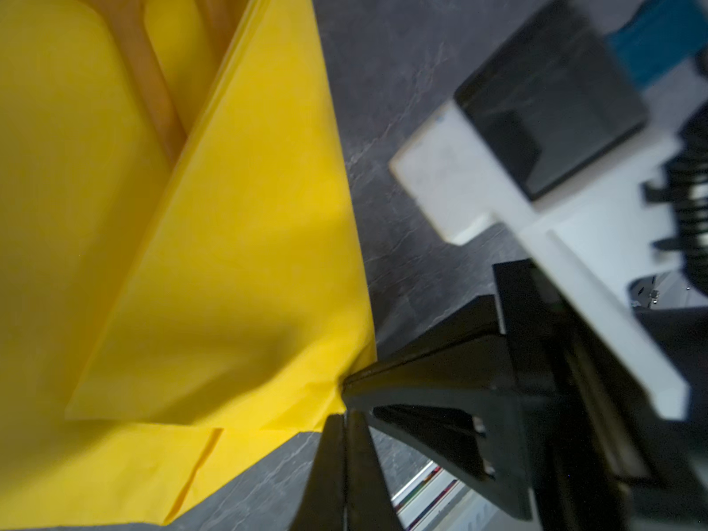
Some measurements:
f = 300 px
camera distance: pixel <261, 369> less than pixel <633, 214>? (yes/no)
No

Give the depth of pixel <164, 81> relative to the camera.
Maybe 8.1 centimeters.

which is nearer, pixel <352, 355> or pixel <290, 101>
The nearer one is pixel <290, 101>.

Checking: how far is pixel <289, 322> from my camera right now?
The depth is 11.7 centimeters.

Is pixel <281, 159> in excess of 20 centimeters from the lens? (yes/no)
No

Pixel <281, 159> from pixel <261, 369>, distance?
It comes to 7.3 centimeters.

